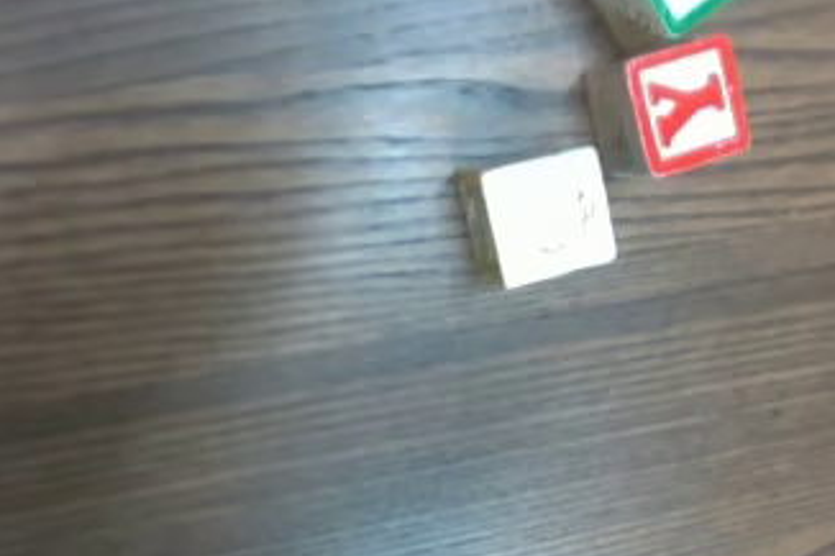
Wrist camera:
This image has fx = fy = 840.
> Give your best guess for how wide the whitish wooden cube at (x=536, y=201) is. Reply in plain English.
About 34 mm across.
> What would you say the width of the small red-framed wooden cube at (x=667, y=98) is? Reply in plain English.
It's about 40 mm across.
